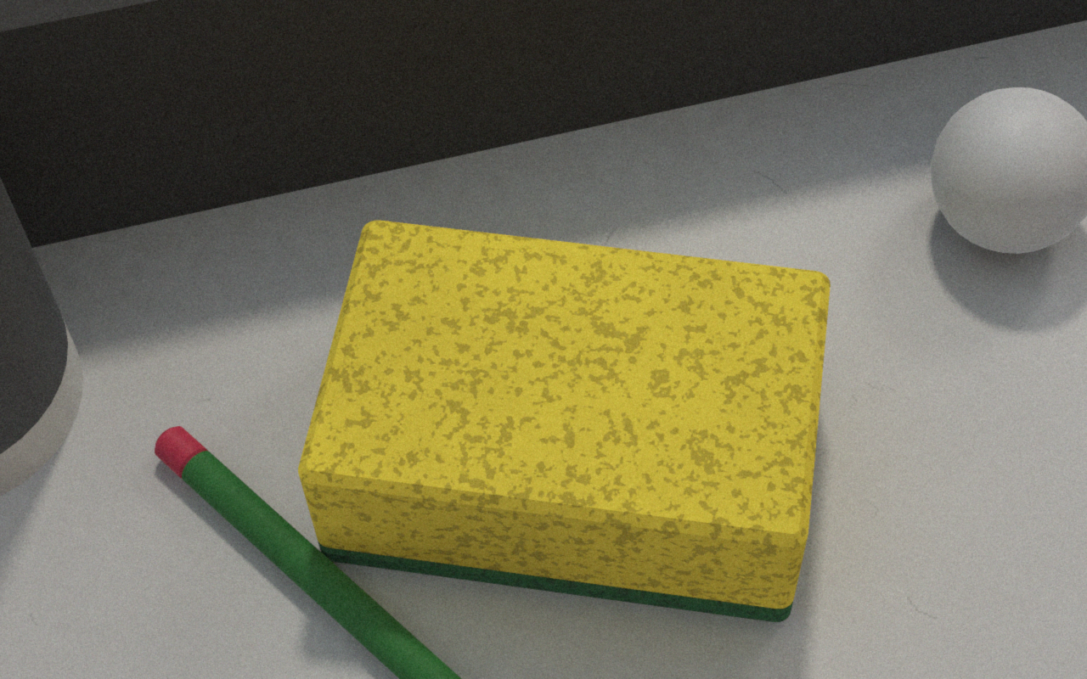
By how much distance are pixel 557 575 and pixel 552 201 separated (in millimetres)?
109

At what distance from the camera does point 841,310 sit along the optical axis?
0.433 meters

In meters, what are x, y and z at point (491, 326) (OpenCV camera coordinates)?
(-0.011, -0.003, 0.385)

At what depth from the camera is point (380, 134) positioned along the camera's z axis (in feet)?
1.466

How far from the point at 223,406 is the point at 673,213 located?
122 millimetres

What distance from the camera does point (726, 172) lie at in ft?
1.498

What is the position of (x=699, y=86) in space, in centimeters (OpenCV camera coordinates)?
(4.1, -6.6, 46.4)

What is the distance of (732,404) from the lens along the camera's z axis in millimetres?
373

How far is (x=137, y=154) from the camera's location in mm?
430

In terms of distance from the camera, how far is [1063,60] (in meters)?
0.475

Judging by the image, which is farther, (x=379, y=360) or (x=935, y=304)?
(x=935, y=304)

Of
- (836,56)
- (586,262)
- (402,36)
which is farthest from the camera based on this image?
(836,56)

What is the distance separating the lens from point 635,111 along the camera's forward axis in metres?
0.465

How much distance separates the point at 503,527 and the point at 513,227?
4.07 inches

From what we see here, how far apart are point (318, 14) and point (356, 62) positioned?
19mm

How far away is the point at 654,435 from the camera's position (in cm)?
36.9

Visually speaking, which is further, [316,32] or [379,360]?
[316,32]
